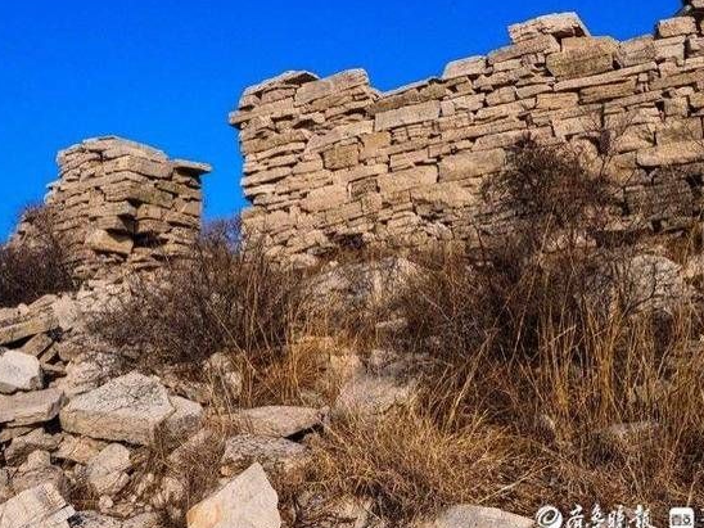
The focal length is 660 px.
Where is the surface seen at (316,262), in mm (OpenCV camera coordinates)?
(-361, -15, 6739)

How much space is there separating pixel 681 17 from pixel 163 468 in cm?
552

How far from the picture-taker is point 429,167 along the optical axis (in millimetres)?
6422

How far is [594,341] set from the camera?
2.91m

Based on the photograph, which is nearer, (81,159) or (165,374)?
(165,374)

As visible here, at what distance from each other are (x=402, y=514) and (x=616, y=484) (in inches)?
30.4

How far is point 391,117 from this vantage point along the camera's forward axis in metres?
6.69

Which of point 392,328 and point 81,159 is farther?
point 81,159

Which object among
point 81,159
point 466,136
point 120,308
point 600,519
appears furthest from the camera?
point 81,159

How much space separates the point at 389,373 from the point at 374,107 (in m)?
4.10

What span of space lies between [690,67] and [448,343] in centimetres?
376

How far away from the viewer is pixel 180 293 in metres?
4.36

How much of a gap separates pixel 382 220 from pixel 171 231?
3.79 m

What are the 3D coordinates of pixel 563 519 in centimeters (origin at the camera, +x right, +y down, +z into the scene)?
(74, 90, 230)

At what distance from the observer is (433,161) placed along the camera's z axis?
6412mm

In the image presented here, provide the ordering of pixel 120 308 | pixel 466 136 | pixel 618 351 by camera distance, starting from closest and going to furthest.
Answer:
pixel 618 351 → pixel 120 308 → pixel 466 136

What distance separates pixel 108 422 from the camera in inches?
127

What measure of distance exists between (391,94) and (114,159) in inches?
161

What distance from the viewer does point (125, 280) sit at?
7.41 metres

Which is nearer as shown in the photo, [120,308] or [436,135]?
[120,308]

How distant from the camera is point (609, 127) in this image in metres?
5.60

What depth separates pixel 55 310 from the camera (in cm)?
576

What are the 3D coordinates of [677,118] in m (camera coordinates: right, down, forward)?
(2.73, -1.22, 5.44)
